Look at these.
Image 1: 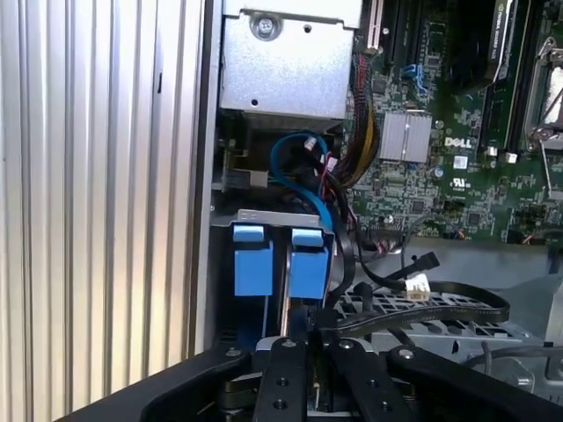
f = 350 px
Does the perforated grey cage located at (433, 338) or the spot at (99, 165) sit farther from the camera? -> The spot at (99, 165).
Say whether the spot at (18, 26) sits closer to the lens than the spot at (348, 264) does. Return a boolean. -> False
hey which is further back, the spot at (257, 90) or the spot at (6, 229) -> The spot at (6, 229).
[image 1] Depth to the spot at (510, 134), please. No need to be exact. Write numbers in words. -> Thirty-two centimetres.
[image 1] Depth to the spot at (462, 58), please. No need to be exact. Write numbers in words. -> Twenty-seven centimetres.
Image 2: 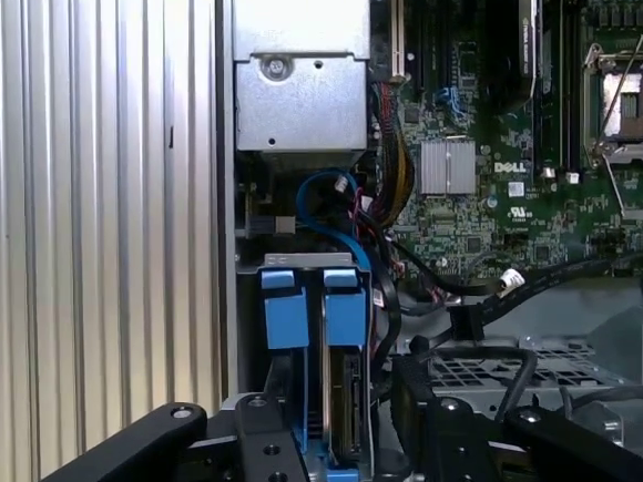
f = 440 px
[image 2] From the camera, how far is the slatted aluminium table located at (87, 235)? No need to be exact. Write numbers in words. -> Thirty-six centimetres.
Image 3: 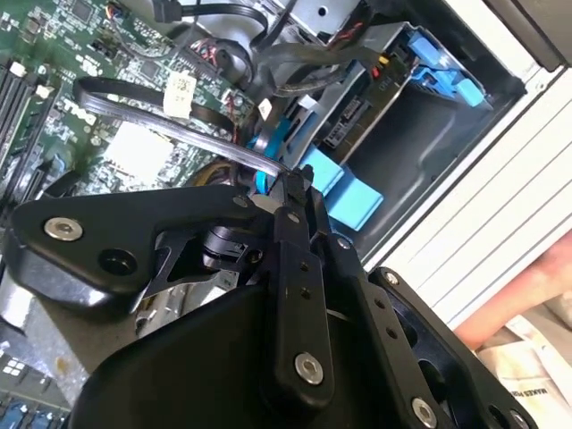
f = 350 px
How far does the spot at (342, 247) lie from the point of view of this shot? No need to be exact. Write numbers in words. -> Twelve centimetres.
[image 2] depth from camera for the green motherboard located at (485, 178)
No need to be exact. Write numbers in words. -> Thirty-six centimetres.
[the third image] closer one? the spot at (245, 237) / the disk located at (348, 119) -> The spot at (245, 237).
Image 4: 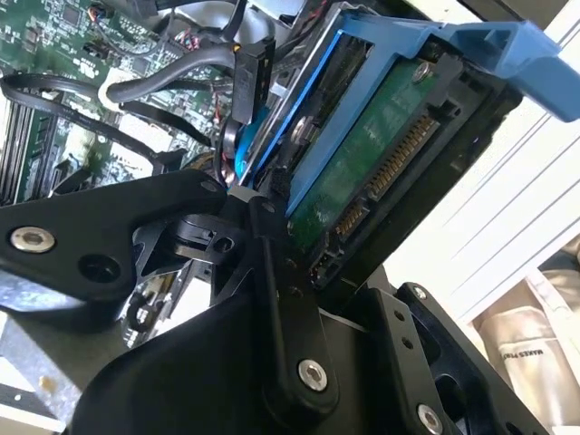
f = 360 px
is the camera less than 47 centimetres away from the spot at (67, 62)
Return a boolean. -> True
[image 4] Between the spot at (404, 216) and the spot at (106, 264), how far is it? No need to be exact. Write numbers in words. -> Seven centimetres.
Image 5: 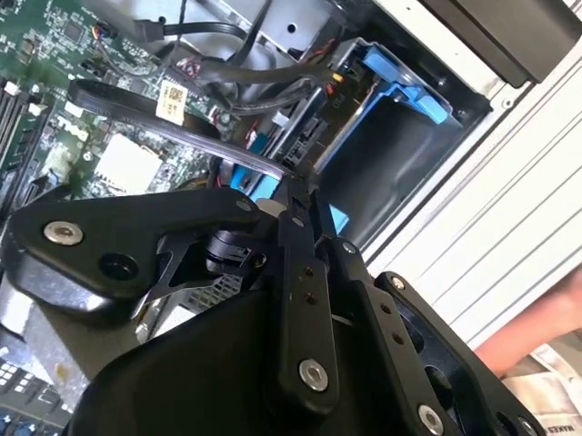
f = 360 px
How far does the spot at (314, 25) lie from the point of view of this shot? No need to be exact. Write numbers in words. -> Twenty-one centimetres.
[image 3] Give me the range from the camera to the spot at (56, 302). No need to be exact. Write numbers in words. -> Six centimetres.
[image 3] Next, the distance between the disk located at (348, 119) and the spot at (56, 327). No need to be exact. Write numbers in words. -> Sixteen centimetres.
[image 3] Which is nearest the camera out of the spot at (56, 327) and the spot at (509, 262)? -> The spot at (56, 327).
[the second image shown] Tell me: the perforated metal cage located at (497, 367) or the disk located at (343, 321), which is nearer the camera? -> The disk.
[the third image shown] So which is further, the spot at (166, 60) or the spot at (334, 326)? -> The spot at (166, 60).
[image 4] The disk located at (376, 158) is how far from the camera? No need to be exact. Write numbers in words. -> Ten centimetres.
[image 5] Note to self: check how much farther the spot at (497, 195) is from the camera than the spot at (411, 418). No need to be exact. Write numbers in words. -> Twenty-nine centimetres.
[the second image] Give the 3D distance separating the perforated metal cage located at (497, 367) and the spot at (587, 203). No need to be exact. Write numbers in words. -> Sixteen centimetres.
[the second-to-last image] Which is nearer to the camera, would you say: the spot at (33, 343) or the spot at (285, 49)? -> The spot at (33, 343).
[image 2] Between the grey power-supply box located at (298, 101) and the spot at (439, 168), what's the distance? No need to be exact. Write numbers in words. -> Eighteen centimetres.
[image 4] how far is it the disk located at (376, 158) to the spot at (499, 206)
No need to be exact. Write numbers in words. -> Thirty-four centimetres.
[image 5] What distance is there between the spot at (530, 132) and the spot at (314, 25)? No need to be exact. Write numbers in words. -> Twenty-five centimetres.
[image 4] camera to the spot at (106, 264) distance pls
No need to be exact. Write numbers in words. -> Seven centimetres.
